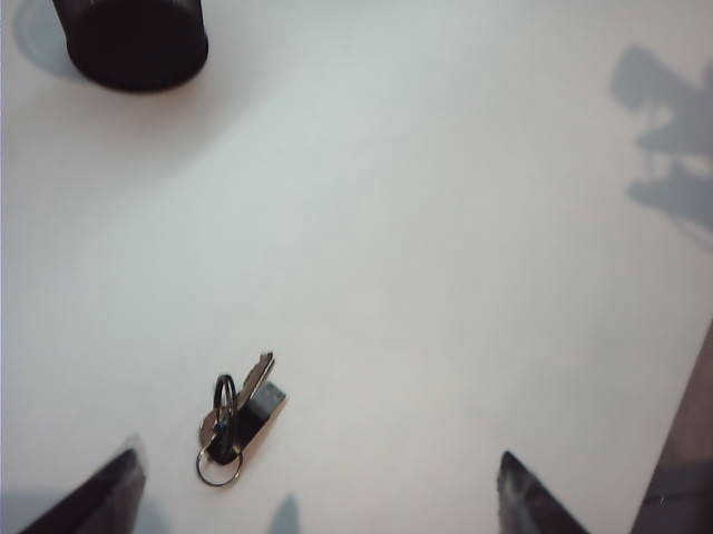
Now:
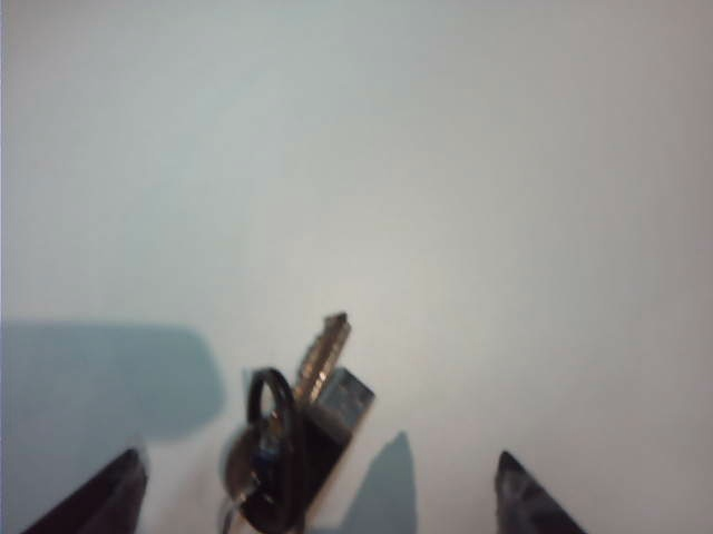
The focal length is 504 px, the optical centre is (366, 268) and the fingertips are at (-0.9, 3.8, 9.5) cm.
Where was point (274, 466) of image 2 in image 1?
[226, 429]
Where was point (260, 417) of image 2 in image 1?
[221, 405]
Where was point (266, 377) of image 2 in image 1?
[224, 383]
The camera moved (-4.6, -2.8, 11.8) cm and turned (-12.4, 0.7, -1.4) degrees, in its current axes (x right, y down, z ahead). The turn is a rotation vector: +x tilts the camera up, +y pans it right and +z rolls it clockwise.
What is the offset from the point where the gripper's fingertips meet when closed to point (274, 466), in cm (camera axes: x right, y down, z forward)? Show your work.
Same point in image 1: (226, 429)
Lens distortion: small
Corrected for the turn = (226, 429) rotated by (12.4, -0.7, 1.4) degrees = (223, 312)
Parallax in y = 312 − 466 = -154 px
Pixels from centre = 312 − 268 = 44 px
Depth = (focal length × move down − pixels from centre × move ahead) ÷ parallax = (504 × (-2.8) − 44 × 11.8) ÷ (-154) = (-1411.2 − 519.2) ÷ (-154) = -1930.4 ÷ (-154) = 12.5 cm
Right of the camera = (x − centre x) × depth ÷ focal length = (274 − 366) × 12.5 ÷ 504 = -2.3 cm
Down from the camera = (y − centre y) × depth ÷ focal length = (466 − 268) × 12.5 ÷ 504 = 4.9 cm
From the fingertips = (right, down, depth) − fingertips = (-2.3, 4.9, 12.5) − (-0.9, 3.8, 9.5) = (-1.4, 1.1, 3.0) cm
Between the fingers? no
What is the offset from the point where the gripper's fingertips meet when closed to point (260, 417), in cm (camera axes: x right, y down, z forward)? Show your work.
Same point in image 1: (221, 405)
Lens distortion: small
Corrected for the turn = (221, 405) rotated by (12.4, -0.7, 1.4) degrees = (217, 289)
Parallax in y = 289 − 417 = -128 px
Pixels from centre = 289 − 268 = 21 px
Depth = (focal length × move down − pixels from centre × move ahead) ÷ parallax = (504 × (-2.8) − 21 × 11.8) ÷ (-128) = (-1411.2 − 247.8) ÷ (-128) = -1659 ÷ (-128) = 13.0 cm
Right of the camera = (x − centre x) × depth ÷ focal length = (260 − 366) × 13.0 ÷ 504 = -2.7 cm
Down from the camera = (y − centre y) × depth ÷ focal length = (417 − 268) × 13.0 ÷ 504 = 3.8 cm
From the fingertips = (right, down, depth) − fingertips = (-2.7, 3.8, 13.0) − (-0.9, 3.8, 9.5) = (-1.8, 0.0, 3.5) cm
Between the fingers? no
